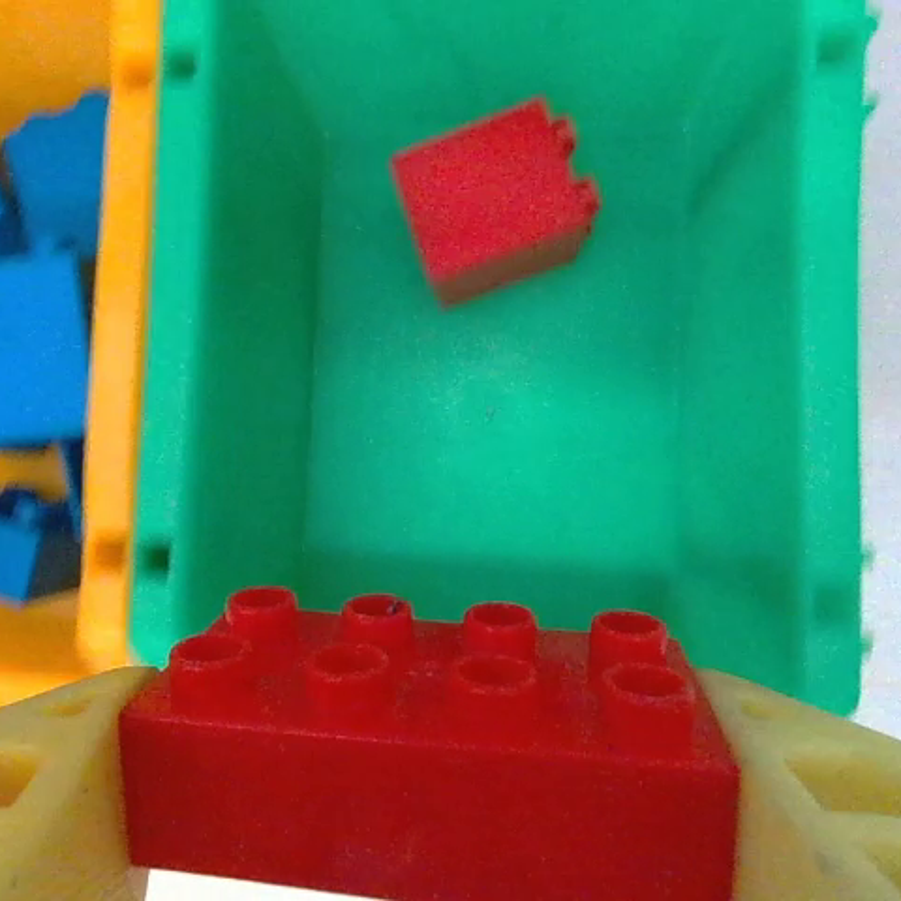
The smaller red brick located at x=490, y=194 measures 3.9 centimeters across.
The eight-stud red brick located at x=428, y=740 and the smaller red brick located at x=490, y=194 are 13.1 centimeters apart.
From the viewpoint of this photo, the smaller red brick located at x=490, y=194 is 16.8 centimeters away.
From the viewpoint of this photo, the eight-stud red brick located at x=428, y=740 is 7.1 centimeters away.
